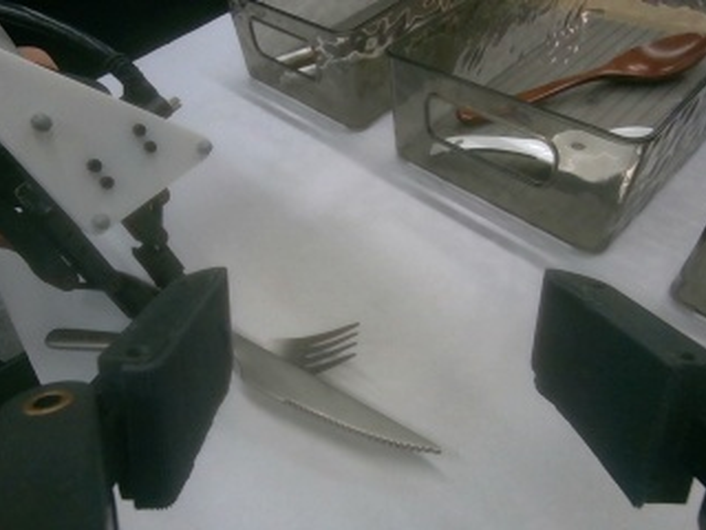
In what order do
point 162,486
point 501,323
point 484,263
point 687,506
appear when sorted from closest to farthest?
point 162,486
point 687,506
point 501,323
point 484,263

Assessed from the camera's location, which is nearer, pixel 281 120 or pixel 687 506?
pixel 687 506

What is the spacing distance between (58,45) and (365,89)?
19.7 centimetres

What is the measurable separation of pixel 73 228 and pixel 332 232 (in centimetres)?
14.3

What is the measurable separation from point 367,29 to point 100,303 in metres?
0.243

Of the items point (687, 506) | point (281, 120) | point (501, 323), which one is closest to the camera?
point (687, 506)

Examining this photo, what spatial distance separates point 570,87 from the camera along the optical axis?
0.343 m

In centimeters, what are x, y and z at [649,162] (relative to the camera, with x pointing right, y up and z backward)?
(13.9, 4.8, -22.7)

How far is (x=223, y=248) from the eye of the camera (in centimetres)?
30.4

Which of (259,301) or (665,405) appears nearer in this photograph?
(665,405)

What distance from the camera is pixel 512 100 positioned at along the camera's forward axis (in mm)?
233

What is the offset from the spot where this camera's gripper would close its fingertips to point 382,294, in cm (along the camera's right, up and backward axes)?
(1.1, -1.0, -15.2)

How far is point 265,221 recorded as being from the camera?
1.028ft

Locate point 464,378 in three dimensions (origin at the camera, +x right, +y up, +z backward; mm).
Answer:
(52, -54, -228)

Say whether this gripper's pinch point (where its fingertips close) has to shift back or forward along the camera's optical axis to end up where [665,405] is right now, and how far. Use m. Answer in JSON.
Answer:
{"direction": "back", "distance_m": 0.043}

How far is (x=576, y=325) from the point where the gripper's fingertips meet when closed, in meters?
0.043

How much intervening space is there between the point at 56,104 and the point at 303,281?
158 mm

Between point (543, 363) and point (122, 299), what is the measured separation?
8.27 inches

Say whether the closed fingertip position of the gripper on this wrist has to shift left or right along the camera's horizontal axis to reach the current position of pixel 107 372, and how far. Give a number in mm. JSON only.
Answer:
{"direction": "left", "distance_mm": 39}

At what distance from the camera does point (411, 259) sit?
278 mm

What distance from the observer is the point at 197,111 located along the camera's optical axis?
409 mm

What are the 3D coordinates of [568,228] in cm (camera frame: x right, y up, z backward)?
(11.5, 2.0, -26.0)

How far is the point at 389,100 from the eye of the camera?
36.4cm

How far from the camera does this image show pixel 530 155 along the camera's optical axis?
30.0cm

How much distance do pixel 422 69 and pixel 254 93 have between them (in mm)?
200

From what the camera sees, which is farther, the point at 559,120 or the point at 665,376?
the point at 559,120

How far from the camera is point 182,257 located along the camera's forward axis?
303 mm
